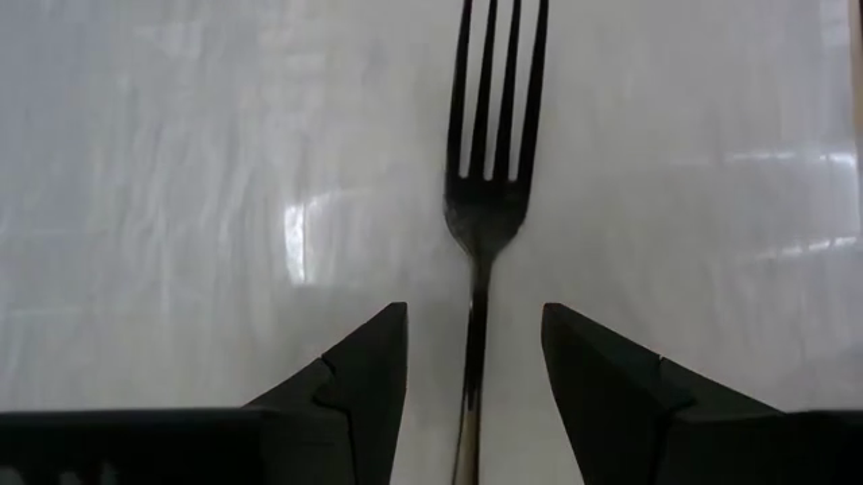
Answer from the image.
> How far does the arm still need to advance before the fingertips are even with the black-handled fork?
Around 6.2 centimetres to go.
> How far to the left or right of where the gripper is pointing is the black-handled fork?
Around 0.9 centimetres right.
